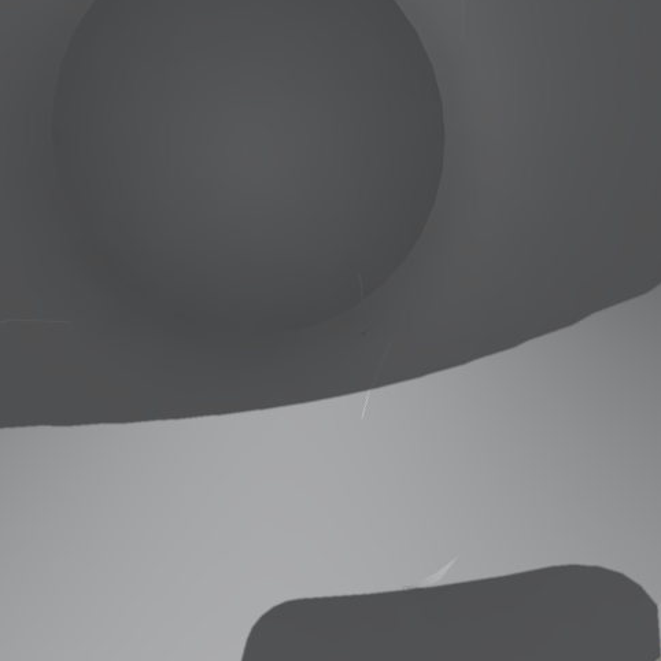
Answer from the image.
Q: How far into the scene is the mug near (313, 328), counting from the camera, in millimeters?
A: 139 mm, roughly.
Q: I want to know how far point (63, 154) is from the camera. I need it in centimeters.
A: I'd estimate 12.7 cm.
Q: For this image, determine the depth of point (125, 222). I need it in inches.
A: It's 5.2 in away.
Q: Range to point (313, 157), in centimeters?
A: Roughly 12.9 cm from the viewpoint.
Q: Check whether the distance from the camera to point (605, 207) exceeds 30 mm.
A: yep
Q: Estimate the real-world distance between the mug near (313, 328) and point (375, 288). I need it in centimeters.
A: About 1.5 cm, straight-line.
